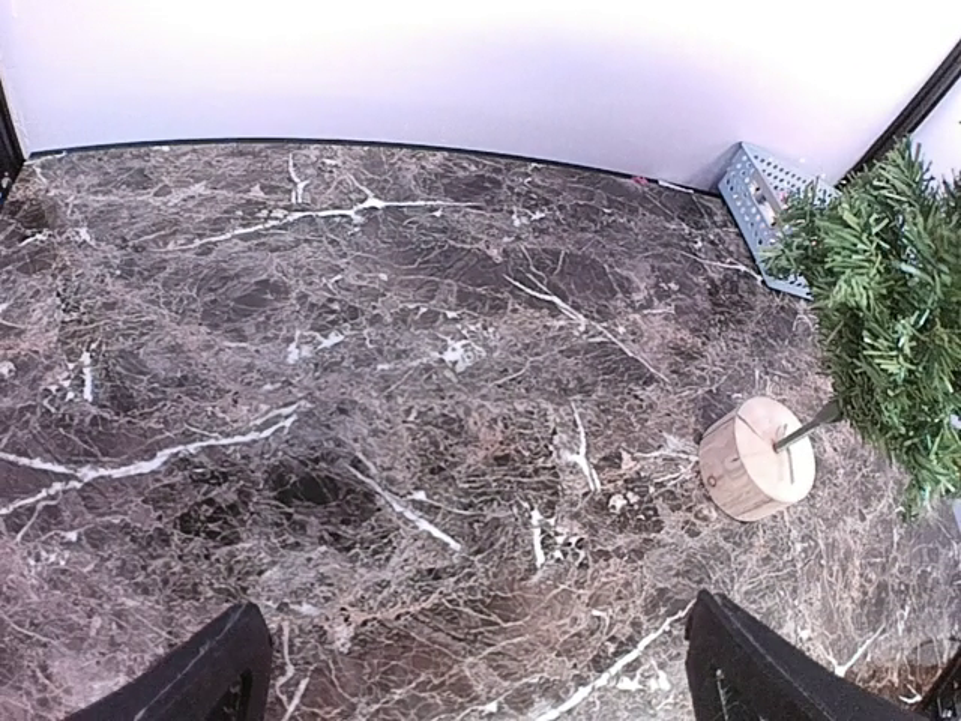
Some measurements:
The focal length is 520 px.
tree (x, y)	[888, 301]
